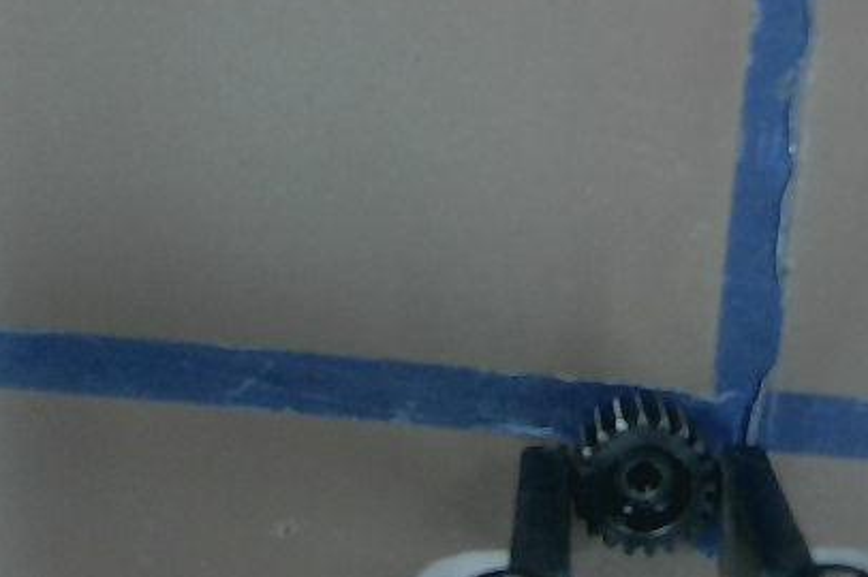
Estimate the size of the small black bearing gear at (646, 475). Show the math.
Actual size ≈ 2.3 cm
Edge pixels: (646, 394), (646, 552)
Size in pixels = 552 - 394 = 158 px
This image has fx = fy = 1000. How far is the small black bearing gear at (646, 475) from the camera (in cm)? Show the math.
Distance from the camera = focal length * actual size / size in pixels = 1000 * 2.3 / 158 = 14.6 cm
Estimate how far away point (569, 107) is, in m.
0.151
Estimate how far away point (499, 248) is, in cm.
15.4
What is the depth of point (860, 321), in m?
0.156
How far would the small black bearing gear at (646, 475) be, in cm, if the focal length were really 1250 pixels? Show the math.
Distance from the camera = focal length * actual size / size in pixels = 1250 * 2.3 / 158 = 18.2 cm
